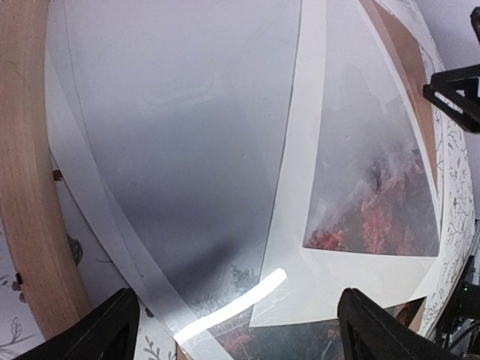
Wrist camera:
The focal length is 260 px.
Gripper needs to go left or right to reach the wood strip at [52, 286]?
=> left
